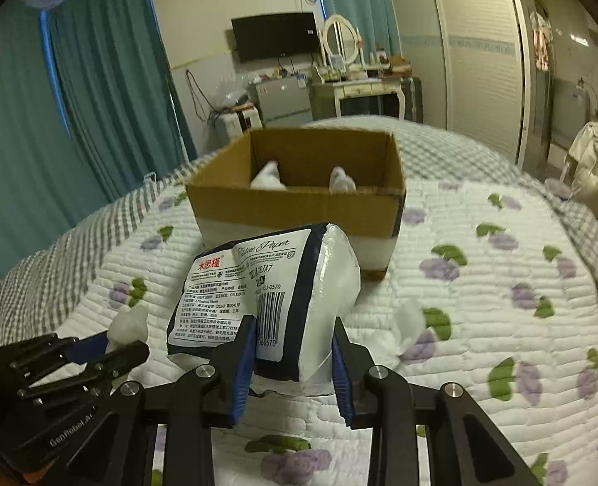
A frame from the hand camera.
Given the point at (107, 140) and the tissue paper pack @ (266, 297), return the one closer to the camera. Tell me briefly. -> the tissue paper pack @ (266, 297)
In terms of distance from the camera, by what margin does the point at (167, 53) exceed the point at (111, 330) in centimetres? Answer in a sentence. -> It's 126.3 cm farther away.
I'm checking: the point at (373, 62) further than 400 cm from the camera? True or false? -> False.
